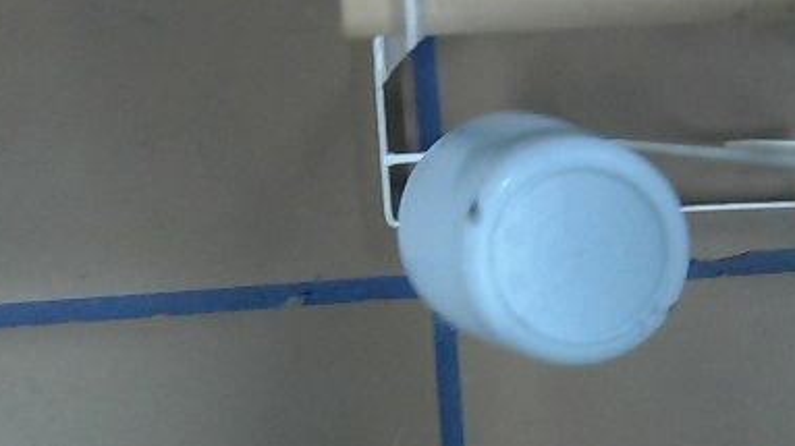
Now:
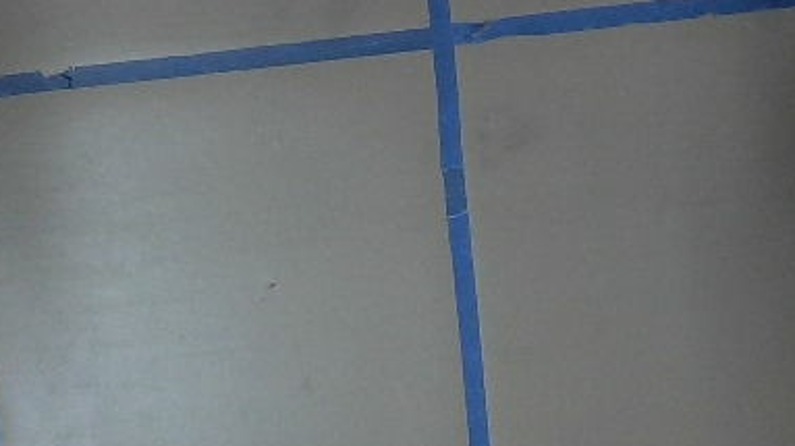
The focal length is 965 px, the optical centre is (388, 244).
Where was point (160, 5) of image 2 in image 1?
out of view
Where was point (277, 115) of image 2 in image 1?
out of view
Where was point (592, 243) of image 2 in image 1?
out of view
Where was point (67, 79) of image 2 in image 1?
out of view
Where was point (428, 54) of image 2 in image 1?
out of view
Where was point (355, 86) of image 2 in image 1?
out of view
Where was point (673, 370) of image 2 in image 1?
out of view
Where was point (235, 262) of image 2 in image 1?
out of view
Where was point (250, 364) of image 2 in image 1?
out of view
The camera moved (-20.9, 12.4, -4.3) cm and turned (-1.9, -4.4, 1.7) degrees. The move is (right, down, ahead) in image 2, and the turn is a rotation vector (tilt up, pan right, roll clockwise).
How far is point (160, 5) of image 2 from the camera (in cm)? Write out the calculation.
In image 1: out of view, so can't triangulate
Depth by eye ≈ 45.4 cm
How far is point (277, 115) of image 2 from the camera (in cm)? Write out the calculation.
In image 1: out of view, so can't triangulate
Depth by eye ≈ 46.0 cm
